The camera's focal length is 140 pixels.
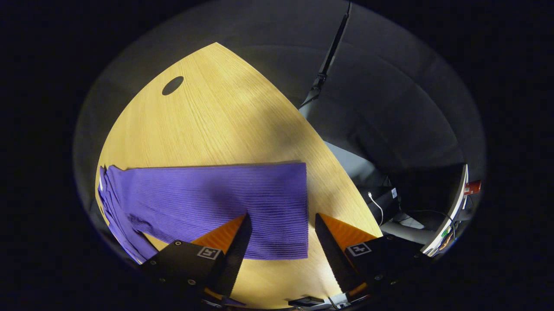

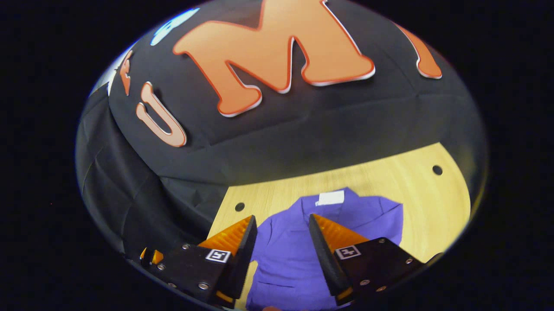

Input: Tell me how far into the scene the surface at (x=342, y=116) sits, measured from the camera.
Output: 28.1 cm
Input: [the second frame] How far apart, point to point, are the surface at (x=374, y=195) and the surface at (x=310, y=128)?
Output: 31.2 cm
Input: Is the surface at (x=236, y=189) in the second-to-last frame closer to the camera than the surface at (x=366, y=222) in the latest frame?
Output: yes
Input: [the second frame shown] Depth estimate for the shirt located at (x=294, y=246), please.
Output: 30.1 cm
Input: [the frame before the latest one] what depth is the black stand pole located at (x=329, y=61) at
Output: 36.2 cm
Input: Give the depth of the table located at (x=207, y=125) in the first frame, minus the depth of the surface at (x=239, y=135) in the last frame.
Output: -20.1 cm
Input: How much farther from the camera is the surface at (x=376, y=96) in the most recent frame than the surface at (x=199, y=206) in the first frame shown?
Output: 8.7 cm
